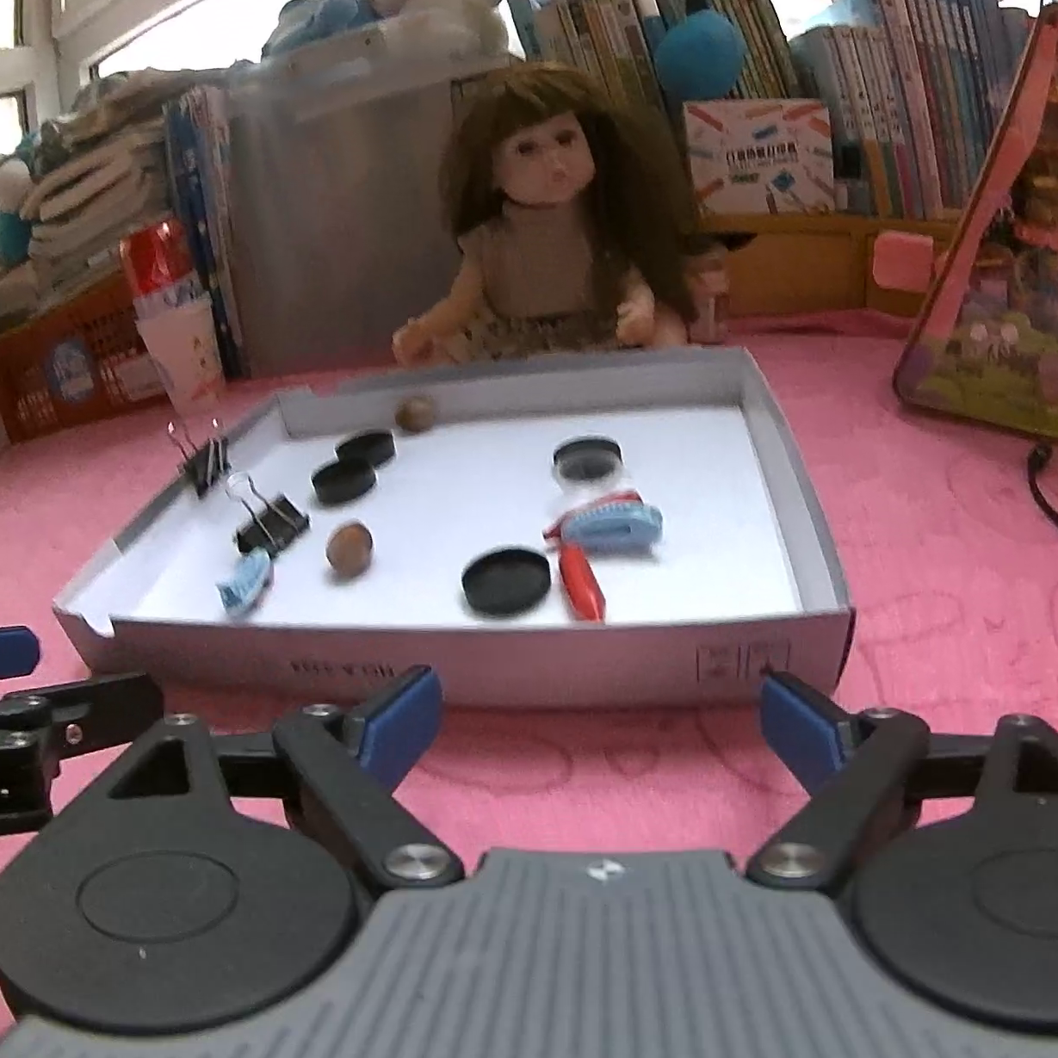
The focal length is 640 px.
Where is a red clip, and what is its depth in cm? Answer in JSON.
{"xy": [582, 584], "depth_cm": 22.4}
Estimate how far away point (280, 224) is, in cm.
47.6
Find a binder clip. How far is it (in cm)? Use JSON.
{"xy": [273, 521], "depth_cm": 27.2}
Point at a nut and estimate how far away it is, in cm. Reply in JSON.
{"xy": [350, 547], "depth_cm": 24.8}
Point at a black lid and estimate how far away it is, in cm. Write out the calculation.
Location: (504, 580)
Opposite edges: (462, 589), (551, 577)
Apparent size = √((551 - 462)² + (589 - 577)²) = 90 px
True size ≈ 3.3 cm
Depth = focal length · true size / apparent size = 640 · 3.3 / 90 = 23.5 cm
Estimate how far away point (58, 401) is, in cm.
53.7
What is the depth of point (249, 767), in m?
0.078
